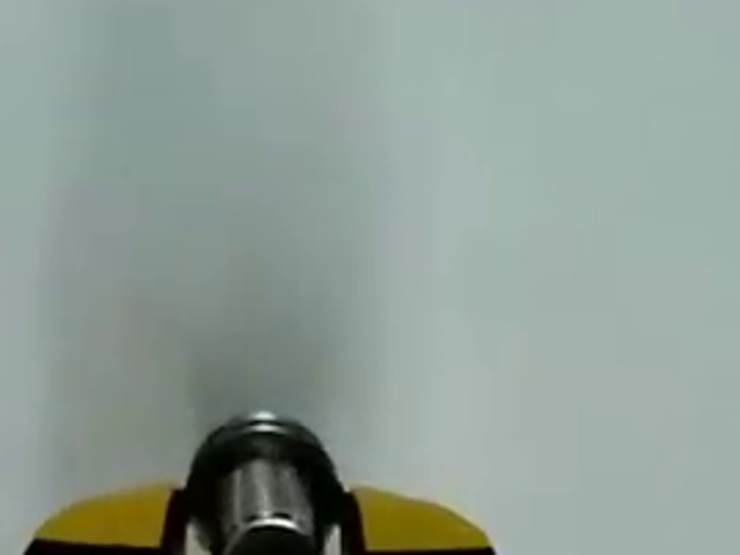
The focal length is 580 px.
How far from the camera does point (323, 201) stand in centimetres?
16.0

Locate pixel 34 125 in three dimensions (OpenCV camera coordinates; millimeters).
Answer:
(-96, -44, 145)

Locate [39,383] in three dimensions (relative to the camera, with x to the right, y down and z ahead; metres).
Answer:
(-0.088, 0.030, 0.138)

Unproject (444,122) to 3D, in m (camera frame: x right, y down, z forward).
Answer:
(0.023, -0.046, 0.171)

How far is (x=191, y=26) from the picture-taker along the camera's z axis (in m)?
0.158

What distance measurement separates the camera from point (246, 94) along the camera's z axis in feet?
0.521

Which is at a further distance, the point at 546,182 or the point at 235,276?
the point at 546,182

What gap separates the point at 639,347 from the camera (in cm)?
17.8

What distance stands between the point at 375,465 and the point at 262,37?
0.128m

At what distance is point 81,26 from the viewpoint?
0.493 ft

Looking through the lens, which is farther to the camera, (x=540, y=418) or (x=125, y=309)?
(x=540, y=418)

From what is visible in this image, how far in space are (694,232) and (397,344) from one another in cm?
11.9

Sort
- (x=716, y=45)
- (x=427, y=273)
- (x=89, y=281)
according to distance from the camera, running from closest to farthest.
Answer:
(x=89, y=281)
(x=427, y=273)
(x=716, y=45)

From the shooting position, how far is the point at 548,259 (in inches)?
6.82

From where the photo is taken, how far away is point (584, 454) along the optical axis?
0.170 metres

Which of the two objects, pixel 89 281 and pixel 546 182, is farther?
pixel 546 182

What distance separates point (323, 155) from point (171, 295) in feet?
0.188

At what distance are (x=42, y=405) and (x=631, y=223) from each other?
0.618 ft

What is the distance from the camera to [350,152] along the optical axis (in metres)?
0.163

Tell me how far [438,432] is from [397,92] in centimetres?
9.9

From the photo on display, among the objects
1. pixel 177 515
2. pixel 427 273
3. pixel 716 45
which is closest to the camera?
pixel 177 515

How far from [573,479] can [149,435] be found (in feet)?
0.416

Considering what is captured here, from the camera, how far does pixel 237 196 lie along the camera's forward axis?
15.5 centimetres
